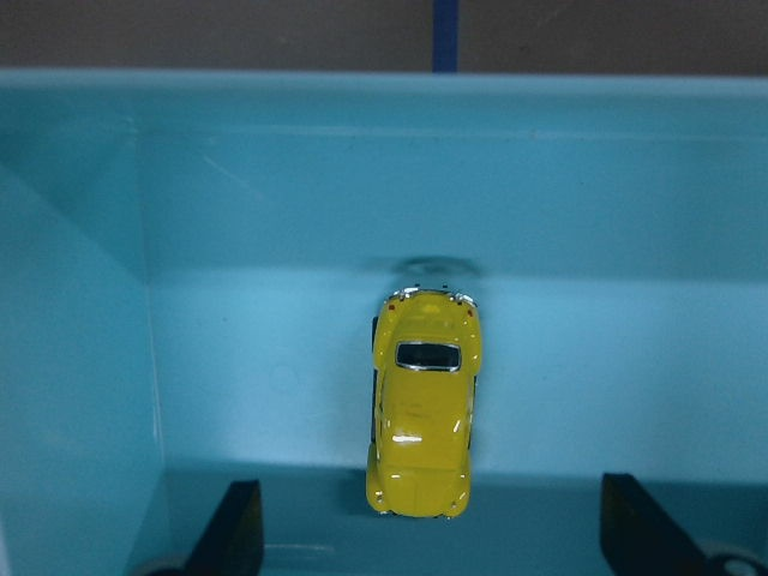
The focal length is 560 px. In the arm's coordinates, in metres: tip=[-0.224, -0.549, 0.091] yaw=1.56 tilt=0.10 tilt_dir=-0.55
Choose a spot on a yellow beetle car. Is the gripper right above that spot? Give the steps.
Yellow beetle car: at (427, 341)
Where the gripper would land: (424, 403)
Offset right in the picture ≈ 0.002 m
Offset up in the picture ≈ 0.024 m
Picture right, in the arm's axes = (cos(yaw), sin(yaw)) = (cos(1.56), sin(1.56)) = (0.011, 1.000)
Picture up, in the arm's axes = (-sin(yaw), cos(yaw)) = (-1.000, 0.011)
Move = offset right × picture right + offset up × picture up = 0.002 × (0.011, 1.000) + 0.024 × (-1.000, 0.011) = (-0.024, 0.002) m
Target = tip + move = (-0.224, -0.549) + (-0.024, 0.002) = (-0.248, -0.547) m
Length of the move = √((-0.024)² + 0.002²) = 0.024 m
Lined up (within 0.02 m)? 0.024 ≥ 0.02, so no
